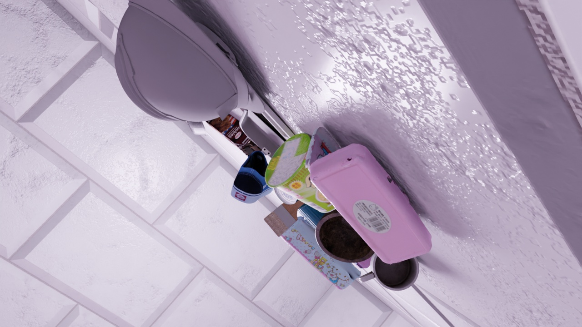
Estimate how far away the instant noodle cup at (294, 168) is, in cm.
65.8
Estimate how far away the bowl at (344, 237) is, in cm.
82.1
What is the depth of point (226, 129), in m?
1.038
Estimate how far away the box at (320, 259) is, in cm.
97.1
